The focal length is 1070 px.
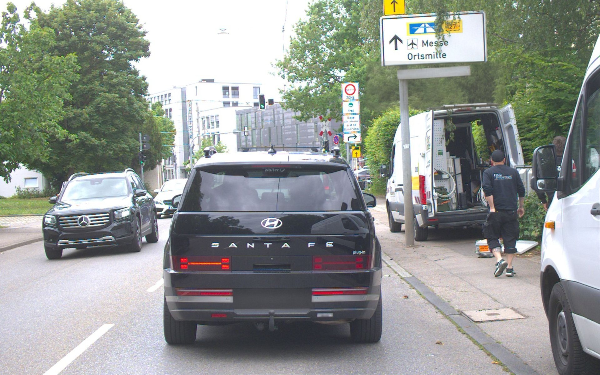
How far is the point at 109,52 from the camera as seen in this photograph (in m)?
57.6

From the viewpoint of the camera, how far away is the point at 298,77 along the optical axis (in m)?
59.3

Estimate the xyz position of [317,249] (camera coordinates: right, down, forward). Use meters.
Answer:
(0.15, 0.51, 8.35)

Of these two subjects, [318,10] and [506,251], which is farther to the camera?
[318,10]

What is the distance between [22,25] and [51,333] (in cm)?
2394

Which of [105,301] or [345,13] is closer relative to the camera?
[105,301]

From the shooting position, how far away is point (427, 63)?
20.5 meters

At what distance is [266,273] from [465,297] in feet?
16.0

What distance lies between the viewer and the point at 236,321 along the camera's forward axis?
8.32m

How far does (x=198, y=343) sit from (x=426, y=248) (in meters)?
11.7

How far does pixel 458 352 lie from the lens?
917cm

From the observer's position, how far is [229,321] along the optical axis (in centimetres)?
839

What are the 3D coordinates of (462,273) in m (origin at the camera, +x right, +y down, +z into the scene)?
(2.36, 1.28, 15.39)

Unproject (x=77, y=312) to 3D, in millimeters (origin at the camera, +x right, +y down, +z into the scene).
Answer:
(-2426, 1399, 11756)

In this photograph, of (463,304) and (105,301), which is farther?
(105,301)

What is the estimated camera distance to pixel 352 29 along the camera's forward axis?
58.7 metres

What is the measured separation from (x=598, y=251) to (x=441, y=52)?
14.4 m

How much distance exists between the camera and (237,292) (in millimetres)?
8351

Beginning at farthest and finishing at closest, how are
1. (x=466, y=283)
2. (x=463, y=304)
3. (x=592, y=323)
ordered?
1. (x=466, y=283)
2. (x=463, y=304)
3. (x=592, y=323)

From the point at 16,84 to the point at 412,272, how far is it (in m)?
20.6

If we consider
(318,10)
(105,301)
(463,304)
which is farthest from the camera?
(318,10)

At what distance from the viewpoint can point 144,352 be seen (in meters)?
9.26

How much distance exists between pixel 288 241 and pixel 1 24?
88.1ft
